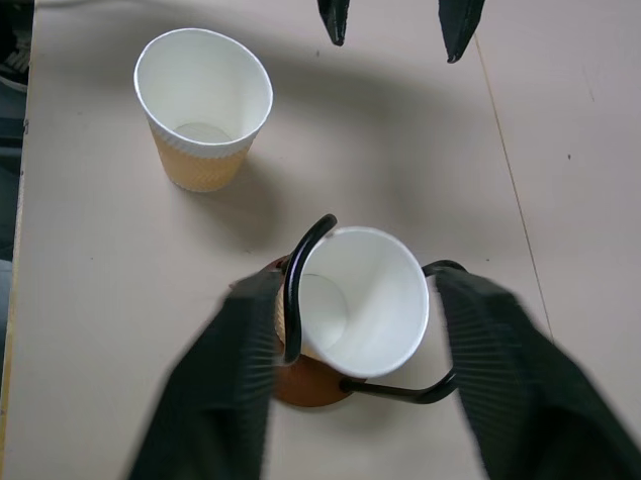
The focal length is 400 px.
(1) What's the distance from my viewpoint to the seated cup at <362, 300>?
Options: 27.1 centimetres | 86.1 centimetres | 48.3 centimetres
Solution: 27.1 centimetres
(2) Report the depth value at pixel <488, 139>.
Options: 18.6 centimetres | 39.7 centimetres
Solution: 39.7 centimetres
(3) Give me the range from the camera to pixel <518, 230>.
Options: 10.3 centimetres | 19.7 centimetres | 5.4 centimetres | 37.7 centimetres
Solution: 37.7 centimetres
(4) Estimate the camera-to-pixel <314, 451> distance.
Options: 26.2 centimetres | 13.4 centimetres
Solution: 26.2 centimetres
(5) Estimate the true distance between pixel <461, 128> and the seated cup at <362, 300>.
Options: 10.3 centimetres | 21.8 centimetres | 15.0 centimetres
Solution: 21.8 centimetres
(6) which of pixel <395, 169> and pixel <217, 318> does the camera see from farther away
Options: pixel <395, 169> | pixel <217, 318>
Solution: pixel <395, 169>
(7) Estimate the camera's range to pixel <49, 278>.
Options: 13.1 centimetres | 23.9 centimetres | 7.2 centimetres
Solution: 23.9 centimetres
